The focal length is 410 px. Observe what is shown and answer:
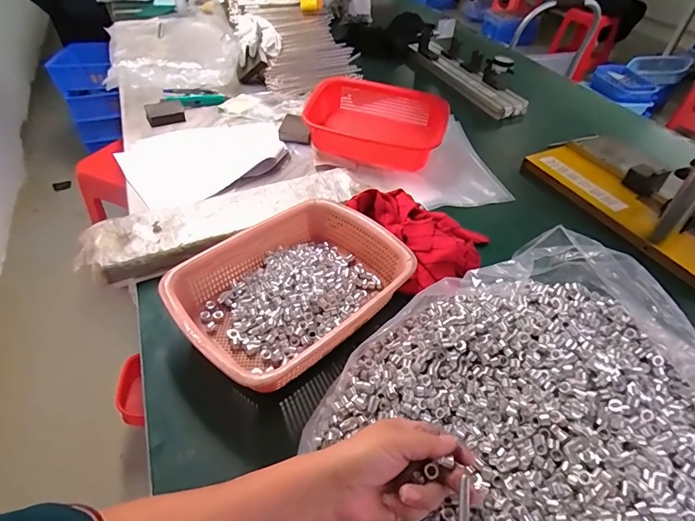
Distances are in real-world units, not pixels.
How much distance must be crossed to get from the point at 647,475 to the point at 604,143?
2.465 ft

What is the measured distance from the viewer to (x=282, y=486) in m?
0.33

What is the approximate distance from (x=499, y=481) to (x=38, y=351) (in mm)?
1645

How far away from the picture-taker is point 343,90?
0.95m

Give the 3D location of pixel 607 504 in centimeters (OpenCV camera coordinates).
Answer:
(23.1, 21.7, 36.3)

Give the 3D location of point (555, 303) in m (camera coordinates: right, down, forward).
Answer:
(0.262, 0.054, 0.514)

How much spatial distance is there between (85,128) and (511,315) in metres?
2.04

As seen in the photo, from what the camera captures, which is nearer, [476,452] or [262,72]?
[476,452]

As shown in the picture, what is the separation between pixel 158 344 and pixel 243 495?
0.836ft

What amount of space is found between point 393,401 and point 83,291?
151.5 cm

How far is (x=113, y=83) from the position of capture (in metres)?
1.06

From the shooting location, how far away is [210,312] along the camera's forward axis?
1.802ft

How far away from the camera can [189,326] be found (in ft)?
1.48

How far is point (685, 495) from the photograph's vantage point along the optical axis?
36.0cm

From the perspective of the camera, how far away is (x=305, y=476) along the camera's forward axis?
33.5cm

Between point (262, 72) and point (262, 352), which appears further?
point (262, 72)

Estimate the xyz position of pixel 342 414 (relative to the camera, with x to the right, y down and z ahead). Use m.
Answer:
(-0.006, 0.167, 0.444)

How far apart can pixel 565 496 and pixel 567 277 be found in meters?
0.26

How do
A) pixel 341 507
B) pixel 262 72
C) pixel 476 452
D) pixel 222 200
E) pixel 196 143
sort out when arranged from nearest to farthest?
pixel 341 507, pixel 476 452, pixel 222 200, pixel 196 143, pixel 262 72

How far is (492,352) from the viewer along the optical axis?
1.562ft

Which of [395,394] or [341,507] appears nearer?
[341,507]

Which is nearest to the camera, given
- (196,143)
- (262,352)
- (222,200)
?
(262,352)

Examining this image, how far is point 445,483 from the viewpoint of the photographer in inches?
13.96
